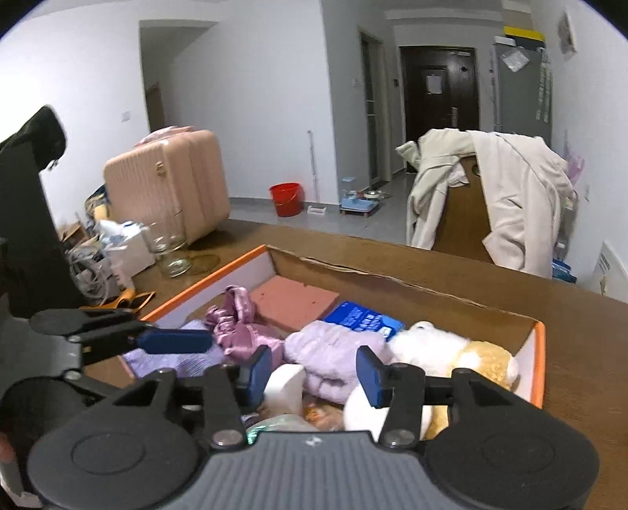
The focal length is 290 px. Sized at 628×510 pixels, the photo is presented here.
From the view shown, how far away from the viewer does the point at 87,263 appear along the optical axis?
0.384 m

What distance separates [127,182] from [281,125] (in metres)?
2.478

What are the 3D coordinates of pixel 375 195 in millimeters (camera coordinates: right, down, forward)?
(608, -905, 2867)

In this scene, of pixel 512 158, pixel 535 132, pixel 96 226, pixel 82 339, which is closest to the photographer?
pixel 82 339

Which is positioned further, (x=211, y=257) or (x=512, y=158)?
(x=512, y=158)

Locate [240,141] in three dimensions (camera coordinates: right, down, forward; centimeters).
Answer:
(-84.7, -160.3, 293.2)

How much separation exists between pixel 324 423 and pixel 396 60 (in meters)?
4.795

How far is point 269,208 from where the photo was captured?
3.092m

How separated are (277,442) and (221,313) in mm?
250

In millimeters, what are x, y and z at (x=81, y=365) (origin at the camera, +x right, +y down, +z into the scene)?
(-120, 42, 109)

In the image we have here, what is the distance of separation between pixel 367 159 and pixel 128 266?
3.180m

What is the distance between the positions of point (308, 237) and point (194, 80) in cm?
364.6

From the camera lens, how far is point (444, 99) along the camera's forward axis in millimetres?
3335

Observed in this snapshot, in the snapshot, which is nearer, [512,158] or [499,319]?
[499,319]

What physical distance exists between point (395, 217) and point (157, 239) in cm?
246.5

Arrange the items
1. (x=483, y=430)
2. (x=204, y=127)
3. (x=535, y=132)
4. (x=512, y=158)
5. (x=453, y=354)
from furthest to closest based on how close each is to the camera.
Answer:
1. (x=204, y=127)
2. (x=535, y=132)
3. (x=512, y=158)
4. (x=453, y=354)
5. (x=483, y=430)

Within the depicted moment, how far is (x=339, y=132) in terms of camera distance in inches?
98.39

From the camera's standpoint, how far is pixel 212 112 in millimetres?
2909

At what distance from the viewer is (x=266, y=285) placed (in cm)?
35.4

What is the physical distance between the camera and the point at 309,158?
2655mm

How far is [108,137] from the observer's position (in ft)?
6.009

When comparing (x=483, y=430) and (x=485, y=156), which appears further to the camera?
(x=485, y=156)

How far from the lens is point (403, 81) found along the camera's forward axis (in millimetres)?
3488
